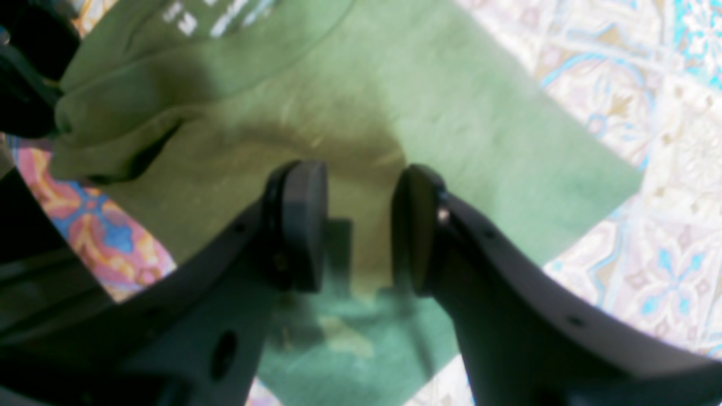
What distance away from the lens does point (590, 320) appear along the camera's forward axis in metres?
0.05

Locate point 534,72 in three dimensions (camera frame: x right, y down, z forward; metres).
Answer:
(0.101, -0.076, 0.179)

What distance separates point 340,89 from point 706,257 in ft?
0.85

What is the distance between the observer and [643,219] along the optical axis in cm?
19.3

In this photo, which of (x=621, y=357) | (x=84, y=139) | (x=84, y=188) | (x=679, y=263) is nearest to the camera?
(x=621, y=357)

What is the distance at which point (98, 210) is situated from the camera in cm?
16.0

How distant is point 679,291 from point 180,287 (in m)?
0.28

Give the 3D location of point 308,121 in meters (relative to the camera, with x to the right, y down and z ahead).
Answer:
(-0.023, -0.036, 0.137)

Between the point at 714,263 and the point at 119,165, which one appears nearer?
the point at 119,165

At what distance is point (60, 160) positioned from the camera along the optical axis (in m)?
0.13

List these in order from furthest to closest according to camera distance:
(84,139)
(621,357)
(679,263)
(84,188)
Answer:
(679,263) → (84,188) → (84,139) → (621,357)

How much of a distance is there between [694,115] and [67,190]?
36.7 centimetres

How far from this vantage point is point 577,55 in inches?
7.12

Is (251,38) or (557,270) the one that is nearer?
(251,38)

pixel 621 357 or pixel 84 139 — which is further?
pixel 84 139

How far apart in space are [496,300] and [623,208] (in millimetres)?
183

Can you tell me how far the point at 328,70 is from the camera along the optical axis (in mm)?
137

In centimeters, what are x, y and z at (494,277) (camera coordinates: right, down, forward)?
(2.9, 1.6, 6.8)

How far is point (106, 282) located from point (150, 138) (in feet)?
0.29

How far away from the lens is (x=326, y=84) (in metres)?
0.14

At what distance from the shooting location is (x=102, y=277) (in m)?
0.16

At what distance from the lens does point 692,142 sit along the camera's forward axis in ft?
0.63
